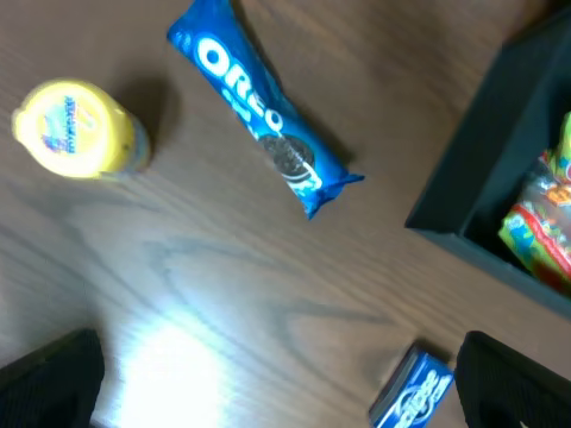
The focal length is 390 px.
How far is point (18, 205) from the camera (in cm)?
30.5
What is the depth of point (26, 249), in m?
0.31
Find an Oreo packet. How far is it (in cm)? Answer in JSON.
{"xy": [206, 35], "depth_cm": 27.2}
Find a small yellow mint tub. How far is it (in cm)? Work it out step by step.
Position in the image: (81, 136)
Endpoints: (52, 170), (112, 99)
Span in pixels = √((112 - 52)² + (170 - 99)²) = 93 px
Actual span ≈ 5.4 cm
Distance from the camera = focal length × actual span / span in pixels = 390 × 5.4 / 93 = 22.6 cm
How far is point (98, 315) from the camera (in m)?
0.31
